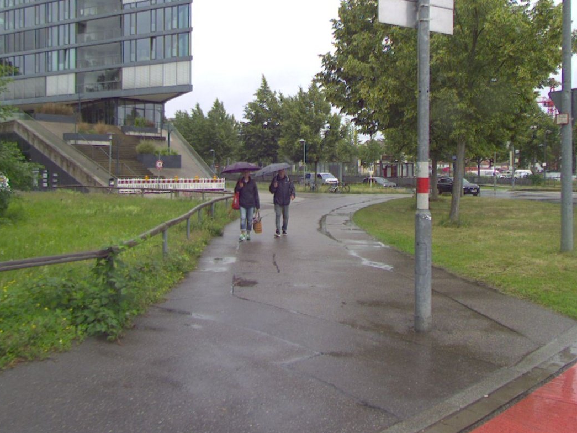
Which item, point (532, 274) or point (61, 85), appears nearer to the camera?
point (532, 274)

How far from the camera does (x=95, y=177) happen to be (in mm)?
40346

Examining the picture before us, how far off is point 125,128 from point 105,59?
14918mm

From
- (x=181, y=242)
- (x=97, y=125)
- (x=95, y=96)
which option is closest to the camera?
(x=181, y=242)

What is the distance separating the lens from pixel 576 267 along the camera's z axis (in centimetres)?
877

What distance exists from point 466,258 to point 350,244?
2.65 meters

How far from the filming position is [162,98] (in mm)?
63243

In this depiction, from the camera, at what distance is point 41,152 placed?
46061 millimetres

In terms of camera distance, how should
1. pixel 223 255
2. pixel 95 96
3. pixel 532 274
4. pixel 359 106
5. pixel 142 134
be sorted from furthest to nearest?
pixel 95 96 > pixel 142 134 > pixel 359 106 > pixel 223 255 > pixel 532 274

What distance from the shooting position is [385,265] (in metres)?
9.06

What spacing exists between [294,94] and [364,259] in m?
51.5

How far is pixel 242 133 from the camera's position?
69.3 m

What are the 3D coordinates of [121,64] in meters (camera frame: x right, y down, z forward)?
(-18.78, -16.34, 59.52)

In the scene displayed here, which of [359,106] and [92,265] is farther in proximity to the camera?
[359,106]

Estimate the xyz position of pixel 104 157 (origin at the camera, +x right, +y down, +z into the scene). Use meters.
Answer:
(-15.63, -4.76, 45.56)

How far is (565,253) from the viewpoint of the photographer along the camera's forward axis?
10185 mm

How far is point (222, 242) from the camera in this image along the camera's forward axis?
11634 millimetres

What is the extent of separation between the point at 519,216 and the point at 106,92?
52.1 m

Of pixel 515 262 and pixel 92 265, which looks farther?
pixel 515 262

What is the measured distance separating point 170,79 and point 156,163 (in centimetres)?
1992

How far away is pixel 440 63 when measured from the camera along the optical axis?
15.8 m

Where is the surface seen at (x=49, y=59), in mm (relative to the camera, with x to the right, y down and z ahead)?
(-29313, -18463, 64626)

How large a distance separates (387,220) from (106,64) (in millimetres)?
51637
